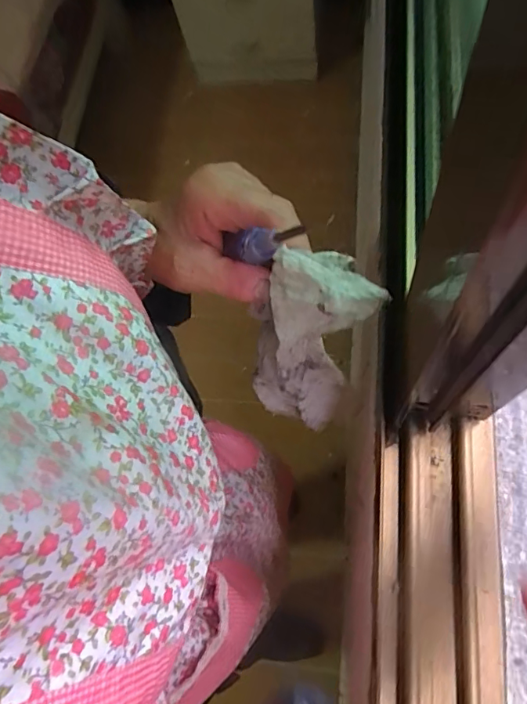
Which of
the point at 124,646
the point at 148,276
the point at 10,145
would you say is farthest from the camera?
the point at 148,276

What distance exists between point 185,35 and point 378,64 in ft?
1.993

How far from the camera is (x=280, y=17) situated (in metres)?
1.338

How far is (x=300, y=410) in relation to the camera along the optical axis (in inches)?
14.59

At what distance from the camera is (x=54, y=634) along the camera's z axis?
18.6 centimetres

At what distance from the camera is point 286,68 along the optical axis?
147.0cm

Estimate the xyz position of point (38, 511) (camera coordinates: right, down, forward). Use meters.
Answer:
(-0.068, 0.049, 0.156)

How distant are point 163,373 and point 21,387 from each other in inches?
2.76

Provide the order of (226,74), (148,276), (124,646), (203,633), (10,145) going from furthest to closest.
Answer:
(226,74), (203,633), (148,276), (124,646), (10,145)

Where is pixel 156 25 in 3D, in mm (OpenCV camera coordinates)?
(-324, -987, 1555)

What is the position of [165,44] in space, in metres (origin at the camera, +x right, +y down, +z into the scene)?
(-0.303, -0.953, 1.592)

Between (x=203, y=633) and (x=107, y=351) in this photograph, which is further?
(x=203, y=633)

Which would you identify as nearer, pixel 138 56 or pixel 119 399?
pixel 119 399

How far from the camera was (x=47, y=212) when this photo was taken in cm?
21.4

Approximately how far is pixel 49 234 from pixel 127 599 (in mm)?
159

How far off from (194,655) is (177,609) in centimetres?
14.0

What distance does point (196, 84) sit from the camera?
1.652 m

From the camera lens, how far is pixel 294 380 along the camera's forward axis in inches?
13.04

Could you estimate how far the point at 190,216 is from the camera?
0.276 meters

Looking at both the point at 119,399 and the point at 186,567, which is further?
the point at 186,567

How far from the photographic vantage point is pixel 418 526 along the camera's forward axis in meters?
0.298

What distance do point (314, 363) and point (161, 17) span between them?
160.0cm

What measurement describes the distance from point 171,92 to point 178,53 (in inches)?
4.84
